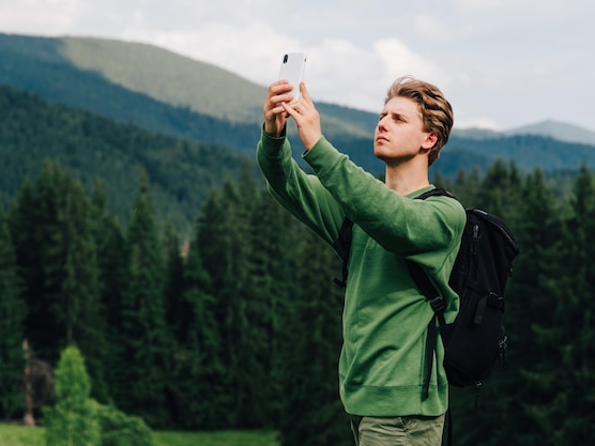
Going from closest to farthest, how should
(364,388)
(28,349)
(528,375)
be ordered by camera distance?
1. (364,388)
2. (528,375)
3. (28,349)

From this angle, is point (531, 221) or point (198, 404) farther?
point (198, 404)

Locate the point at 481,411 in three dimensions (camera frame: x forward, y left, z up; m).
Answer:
(41.42, -8.05, -8.26)

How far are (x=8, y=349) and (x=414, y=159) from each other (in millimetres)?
59372

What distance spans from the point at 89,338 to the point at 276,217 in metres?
17.0

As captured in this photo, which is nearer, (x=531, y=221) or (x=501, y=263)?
(x=501, y=263)

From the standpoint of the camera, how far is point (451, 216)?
376 centimetres

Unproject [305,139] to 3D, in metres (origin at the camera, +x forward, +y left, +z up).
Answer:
(3.60, -0.03, 0.32)

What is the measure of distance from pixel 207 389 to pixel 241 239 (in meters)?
11.1

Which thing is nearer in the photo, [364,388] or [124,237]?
[364,388]

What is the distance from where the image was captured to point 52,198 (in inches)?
2526

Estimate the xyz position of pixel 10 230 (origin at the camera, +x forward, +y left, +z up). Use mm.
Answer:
(64393, 19602, -511)

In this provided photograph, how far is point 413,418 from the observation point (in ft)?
12.4

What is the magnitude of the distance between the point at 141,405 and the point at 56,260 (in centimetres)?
1149

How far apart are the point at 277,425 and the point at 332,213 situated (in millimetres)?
61222

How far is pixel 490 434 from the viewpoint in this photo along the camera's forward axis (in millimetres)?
41863

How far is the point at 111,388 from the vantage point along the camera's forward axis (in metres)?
64.3

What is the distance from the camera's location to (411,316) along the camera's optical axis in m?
3.80

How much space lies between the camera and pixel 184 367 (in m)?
66.8

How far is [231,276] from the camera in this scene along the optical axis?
69.6 metres

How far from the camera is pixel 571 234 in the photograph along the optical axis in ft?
134

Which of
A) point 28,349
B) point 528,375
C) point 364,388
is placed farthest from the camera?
point 28,349

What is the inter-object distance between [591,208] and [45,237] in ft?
124
